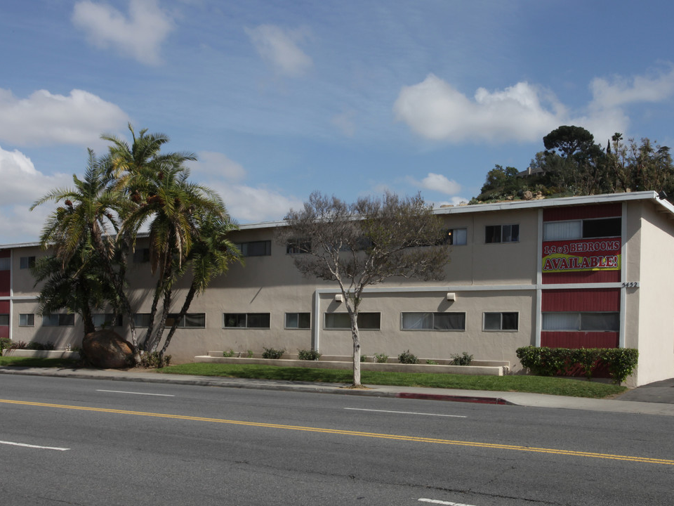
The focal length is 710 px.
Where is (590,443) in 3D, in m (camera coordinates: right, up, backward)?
(3.91, -2.94, -10.86)

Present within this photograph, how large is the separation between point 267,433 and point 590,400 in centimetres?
1079

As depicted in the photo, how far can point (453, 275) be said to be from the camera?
2652 cm

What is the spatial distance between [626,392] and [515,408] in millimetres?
6061

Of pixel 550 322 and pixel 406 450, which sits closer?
pixel 406 450

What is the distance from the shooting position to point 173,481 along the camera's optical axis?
810 cm

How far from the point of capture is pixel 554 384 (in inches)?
818

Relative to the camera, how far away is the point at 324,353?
29.3m

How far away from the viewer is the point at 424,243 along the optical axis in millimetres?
23100

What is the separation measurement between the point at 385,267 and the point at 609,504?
15431 millimetres

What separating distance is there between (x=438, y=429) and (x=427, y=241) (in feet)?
34.3

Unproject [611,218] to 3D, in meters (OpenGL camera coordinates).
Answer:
(9.18, 1.14, -23.56)

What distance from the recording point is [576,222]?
950 inches

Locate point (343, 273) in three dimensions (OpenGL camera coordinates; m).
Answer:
(0.25, -0.76, -26.64)

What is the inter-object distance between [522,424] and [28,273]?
3270cm

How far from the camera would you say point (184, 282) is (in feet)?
109

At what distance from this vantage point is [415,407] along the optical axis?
16562 mm

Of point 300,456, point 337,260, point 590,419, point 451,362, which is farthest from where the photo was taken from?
point 451,362

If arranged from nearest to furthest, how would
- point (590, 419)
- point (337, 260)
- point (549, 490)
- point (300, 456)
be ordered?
point (549, 490), point (300, 456), point (590, 419), point (337, 260)

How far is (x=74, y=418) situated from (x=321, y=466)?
21.7ft

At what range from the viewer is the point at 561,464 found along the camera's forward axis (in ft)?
30.0

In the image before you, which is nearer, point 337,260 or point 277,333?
point 337,260

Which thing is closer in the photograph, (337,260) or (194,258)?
(337,260)
